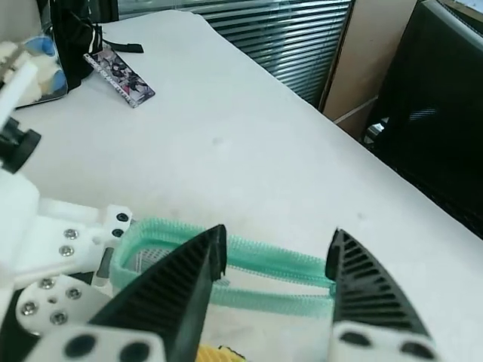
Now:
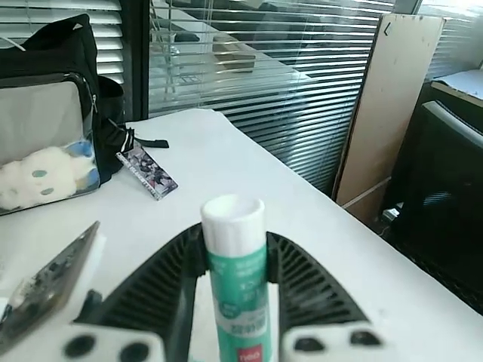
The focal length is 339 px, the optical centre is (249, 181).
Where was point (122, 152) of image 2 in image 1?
[90, 54]
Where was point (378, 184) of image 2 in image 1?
[365, 103]
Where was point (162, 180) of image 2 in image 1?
[137, 86]
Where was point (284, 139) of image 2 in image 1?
[269, 51]
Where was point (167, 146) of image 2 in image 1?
[141, 51]
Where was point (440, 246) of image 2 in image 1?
[422, 160]
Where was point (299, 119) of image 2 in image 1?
[286, 29]
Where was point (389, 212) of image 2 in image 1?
[374, 127]
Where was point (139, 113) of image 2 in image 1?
[108, 14]
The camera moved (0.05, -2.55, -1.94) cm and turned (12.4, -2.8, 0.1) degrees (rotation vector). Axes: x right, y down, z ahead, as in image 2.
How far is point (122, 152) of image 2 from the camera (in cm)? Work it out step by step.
Match in image 1: (90, 54)
Lens distortion: small
Corrected for the turn = (90, 54) rotated by (-12.4, 2.8, -0.1) degrees = (117, 134)
Shift in y = 134 - 152 = -18 px
Pixels from centre = 134 - 181 = -47 px
Depth = (focal length × move down - pixels from centre × move ahead) / shift = (339 × (-2.55) - (-47) × (-1.94)) / (-18) = (-864.45 - 91.18) / (-18) = -955.63 / (-18) = 53.1 cm
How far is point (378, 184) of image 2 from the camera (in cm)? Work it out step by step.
Match in image 1: (365, 103)
Lens distortion: small
Corrected for the turn = (365, 103) rotated by (-12.4, 2.8, -0.1) degrees = (381, 177)
Shift in y = 177 - 184 = -7 px, too small to triangulate
Estimated depth ≈ 147.7 cm
